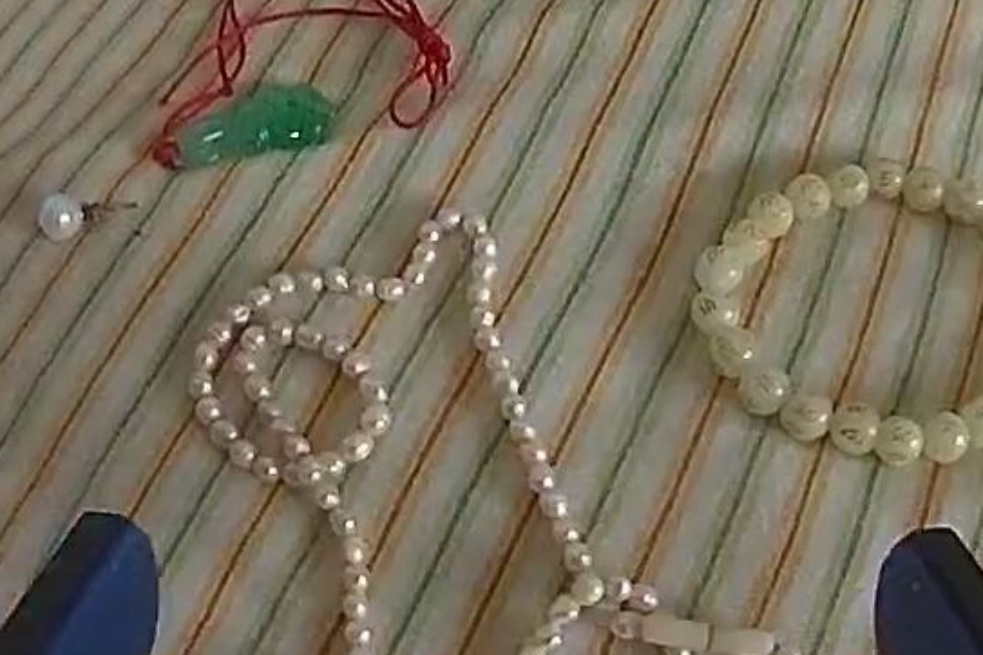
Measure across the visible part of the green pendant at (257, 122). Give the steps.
Real size: about 2.9 cm
Opposite edges: (182, 132), (336, 112)
Size in the image = sqrt((336 - 182)^2 + (132 - 112)^2) = 155 px
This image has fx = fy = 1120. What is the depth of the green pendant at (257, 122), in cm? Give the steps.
Distance from the camera = focal length * real size / size in the image = 1120 * 2.9 / 155 = 21.0 cm
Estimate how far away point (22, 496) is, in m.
0.166
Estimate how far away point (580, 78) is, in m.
0.205
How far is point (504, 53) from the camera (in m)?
0.210
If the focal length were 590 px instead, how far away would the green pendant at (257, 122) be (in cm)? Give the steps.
Distance from the camera = focal length * real size / size in the image = 590 * 2.9 / 155 = 11.0 cm
